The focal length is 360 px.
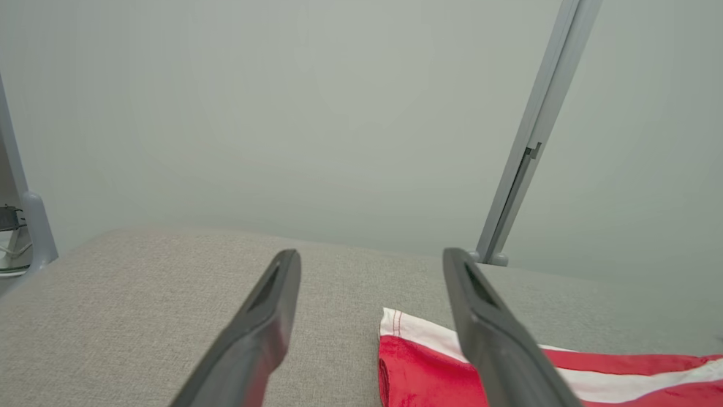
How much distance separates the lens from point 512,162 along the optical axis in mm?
730

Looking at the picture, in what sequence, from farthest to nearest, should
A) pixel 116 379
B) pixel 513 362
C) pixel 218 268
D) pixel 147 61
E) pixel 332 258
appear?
1. pixel 147 61
2. pixel 332 258
3. pixel 218 268
4. pixel 116 379
5. pixel 513 362

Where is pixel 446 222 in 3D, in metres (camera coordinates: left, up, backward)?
(-0.188, -0.043, -0.780)

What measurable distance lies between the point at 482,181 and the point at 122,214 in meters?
0.772

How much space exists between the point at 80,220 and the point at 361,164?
2.065 feet

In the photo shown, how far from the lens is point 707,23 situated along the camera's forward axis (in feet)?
2.004

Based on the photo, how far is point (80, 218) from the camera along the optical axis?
798 millimetres

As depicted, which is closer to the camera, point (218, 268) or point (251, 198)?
point (218, 268)

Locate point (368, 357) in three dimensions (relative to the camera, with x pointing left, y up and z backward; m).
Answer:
(-0.006, -0.135, -0.303)

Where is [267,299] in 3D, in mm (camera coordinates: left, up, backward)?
(22, -22, -83)

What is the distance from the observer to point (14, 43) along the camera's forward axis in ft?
2.154

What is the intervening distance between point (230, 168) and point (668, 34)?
2.834 ft

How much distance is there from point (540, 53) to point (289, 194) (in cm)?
54.9

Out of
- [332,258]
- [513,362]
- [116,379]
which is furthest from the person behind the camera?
[332,258]

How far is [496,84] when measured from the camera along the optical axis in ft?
2.190

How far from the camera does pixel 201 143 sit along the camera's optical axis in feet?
2.380

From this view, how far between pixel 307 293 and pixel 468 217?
1.629 ft

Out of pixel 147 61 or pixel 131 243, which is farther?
pixel 147 61

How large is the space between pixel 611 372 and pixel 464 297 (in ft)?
1.031

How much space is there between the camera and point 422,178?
74.2 cm

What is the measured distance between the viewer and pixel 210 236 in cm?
48.4

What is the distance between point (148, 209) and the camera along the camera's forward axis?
78.4cm
